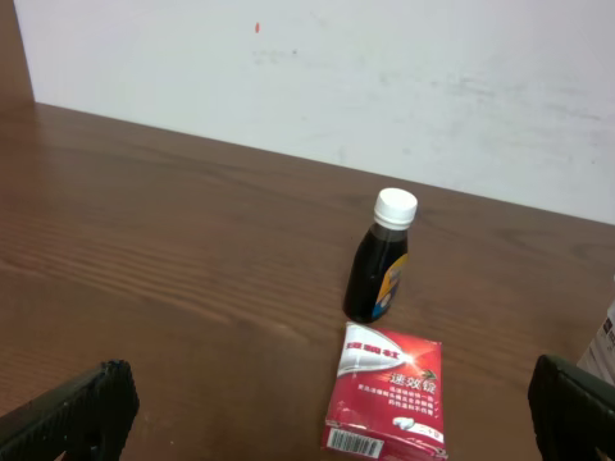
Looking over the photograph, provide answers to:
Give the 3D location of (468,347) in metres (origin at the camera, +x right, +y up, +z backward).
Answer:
(0.134, -0.097, -0.340)

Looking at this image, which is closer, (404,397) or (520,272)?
(404,397)

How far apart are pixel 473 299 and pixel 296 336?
0.182m

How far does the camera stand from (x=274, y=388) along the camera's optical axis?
0.937ft

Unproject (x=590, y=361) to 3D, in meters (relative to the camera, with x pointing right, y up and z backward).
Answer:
(0.214, -0.100, -0.304)

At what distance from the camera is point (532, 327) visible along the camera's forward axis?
371 mm

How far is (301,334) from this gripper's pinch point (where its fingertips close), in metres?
0.240

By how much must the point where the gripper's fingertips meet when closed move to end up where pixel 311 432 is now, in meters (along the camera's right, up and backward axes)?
(0.000, -0.093, -0.166)

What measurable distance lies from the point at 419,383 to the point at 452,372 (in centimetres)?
7.3

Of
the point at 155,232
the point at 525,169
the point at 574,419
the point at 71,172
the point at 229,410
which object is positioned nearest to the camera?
the point at 574,419

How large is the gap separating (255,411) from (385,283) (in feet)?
0.438

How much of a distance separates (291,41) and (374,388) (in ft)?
1.455

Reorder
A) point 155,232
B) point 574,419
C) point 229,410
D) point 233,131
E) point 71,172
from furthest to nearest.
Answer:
point 233,131, point 71,172, point 155,232, point 229,410, point 574,419

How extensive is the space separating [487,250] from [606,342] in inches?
7.73

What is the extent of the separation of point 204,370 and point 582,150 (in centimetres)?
52.9

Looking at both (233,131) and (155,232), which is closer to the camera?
(155,232)

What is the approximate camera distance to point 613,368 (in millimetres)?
274

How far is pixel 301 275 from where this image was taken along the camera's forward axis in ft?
1.286

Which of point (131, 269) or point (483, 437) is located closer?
point (483, 437)

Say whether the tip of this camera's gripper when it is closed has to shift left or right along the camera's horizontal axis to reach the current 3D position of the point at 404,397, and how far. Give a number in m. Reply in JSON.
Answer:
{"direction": "right", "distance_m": 0.056}

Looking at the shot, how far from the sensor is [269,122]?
596 mm

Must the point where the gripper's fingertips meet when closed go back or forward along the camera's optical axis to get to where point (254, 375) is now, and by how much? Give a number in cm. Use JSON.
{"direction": "forward", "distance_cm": 19.7}

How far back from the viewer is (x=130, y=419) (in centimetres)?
9.7

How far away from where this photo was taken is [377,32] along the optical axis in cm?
50.5

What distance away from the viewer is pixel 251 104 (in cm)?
58.8

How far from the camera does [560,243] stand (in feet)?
1.665

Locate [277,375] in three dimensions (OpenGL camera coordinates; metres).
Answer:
(-0.021, -0.103, -0.294)
